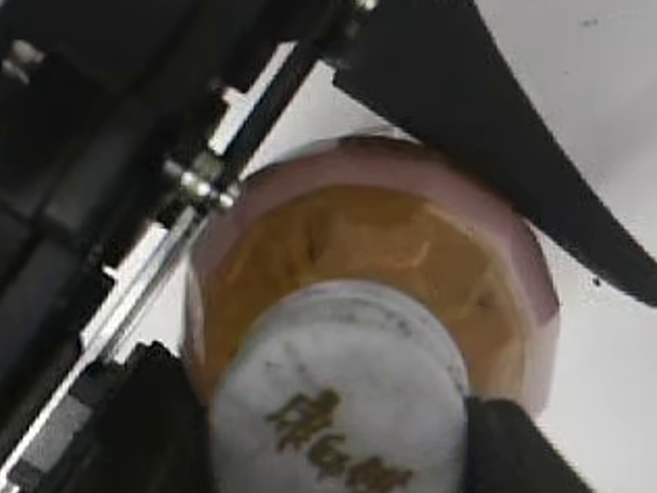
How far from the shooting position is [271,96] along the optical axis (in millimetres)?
163

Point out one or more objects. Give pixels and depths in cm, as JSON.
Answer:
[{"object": "grey-white cap", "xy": [339, 410], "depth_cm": 10.8}]

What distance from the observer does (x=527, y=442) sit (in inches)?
4.10

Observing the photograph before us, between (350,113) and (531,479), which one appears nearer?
(531,479)

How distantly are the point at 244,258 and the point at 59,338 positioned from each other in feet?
0.118

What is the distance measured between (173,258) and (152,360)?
0.065 feet

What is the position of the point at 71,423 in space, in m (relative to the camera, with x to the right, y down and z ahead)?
(-0.042, 0.029, 0.166)

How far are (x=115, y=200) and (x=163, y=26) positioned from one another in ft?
0.084

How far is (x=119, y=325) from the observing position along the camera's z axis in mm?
171

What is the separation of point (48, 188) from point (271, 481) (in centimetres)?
4.7

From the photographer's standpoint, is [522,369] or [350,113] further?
[350,113]

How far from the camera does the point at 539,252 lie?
0.539 feet

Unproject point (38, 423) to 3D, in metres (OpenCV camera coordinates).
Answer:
(-0.047, 0.029, 0.167)

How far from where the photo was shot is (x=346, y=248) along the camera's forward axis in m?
0.143

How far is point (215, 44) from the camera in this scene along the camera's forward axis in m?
0.141

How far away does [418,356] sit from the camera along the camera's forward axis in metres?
0.107

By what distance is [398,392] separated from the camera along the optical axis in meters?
0.107

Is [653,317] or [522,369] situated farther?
[653,317]
